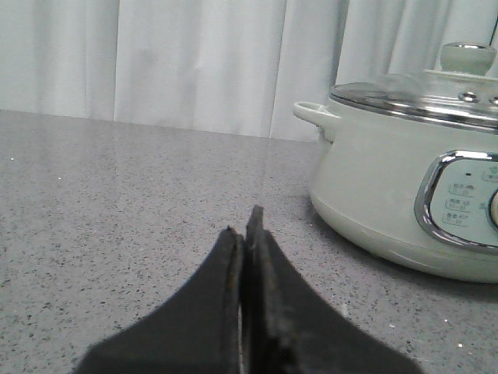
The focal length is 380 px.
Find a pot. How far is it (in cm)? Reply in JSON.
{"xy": [405, 179], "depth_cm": 29.7}
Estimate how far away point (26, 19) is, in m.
0.697
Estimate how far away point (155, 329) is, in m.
0.064
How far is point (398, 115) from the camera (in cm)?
29.6
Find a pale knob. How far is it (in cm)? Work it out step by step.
Position in the image: (467, 57)
Edges: (465, 73), (469, 43)
Apparent size = sqrt((469 - 465)**2 + (73 - 43)**2) = 30 px
Real size ~ 2.7 cm
Distance = focal length * real size / apparent size = 380 * 2.7 / 30 = 34.2 cm
